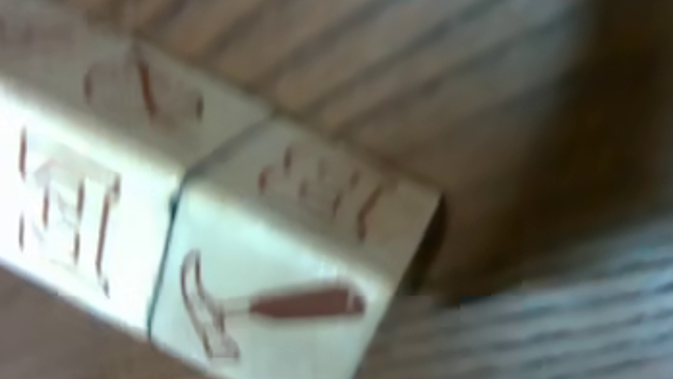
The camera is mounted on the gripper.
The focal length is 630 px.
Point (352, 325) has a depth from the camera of 8.1 centimetres.
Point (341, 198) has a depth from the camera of 9.0 centimetres.
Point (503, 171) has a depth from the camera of 9.8 centimetres.
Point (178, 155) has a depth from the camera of 8.6 centimetres.
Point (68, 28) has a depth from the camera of 10.7 centimetres.
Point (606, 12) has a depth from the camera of 8.3 centimetres.
